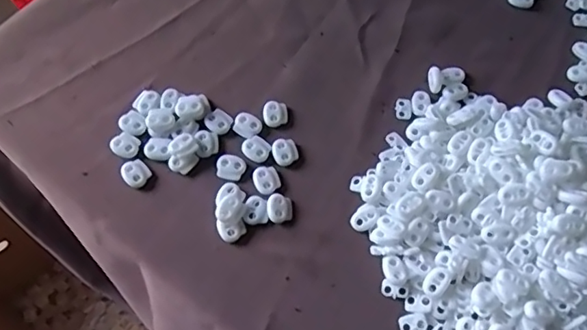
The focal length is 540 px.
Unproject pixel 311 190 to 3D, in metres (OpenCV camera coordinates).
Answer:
(0.014, 0.020, 0.414)

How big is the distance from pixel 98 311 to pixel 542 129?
0.72m

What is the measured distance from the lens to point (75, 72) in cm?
45.4

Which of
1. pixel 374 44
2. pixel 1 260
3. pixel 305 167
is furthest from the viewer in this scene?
pixel 1 260

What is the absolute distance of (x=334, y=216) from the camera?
0.40 metres

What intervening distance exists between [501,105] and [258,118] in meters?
0.20

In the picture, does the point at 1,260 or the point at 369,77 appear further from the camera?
the point at 1,260

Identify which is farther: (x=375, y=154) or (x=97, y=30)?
(x=97, y=30)

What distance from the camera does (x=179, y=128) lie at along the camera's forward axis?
42.2cm

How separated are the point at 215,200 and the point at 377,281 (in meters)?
0.13

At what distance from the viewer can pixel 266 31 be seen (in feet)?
1.55

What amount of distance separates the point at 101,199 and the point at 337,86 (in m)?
0.21

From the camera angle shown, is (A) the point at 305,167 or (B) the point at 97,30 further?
(B) the point at 97,30

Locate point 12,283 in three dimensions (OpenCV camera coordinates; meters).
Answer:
(-0.440, 0.186, 0.847)

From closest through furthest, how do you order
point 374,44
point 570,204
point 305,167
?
point 570,204 → point 305,167 → point 374,44

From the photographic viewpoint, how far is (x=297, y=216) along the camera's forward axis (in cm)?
40.5

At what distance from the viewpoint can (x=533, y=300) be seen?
1.185ft

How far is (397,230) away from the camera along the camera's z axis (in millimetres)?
385

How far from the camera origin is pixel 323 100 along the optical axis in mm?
447

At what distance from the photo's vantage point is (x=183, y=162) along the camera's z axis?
41.2 centimetres

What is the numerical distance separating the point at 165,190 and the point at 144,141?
1.74 inches

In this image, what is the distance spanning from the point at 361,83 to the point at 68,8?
26.4 cm

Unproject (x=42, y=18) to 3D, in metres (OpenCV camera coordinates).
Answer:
(-0.218, -0.127, 0.468)
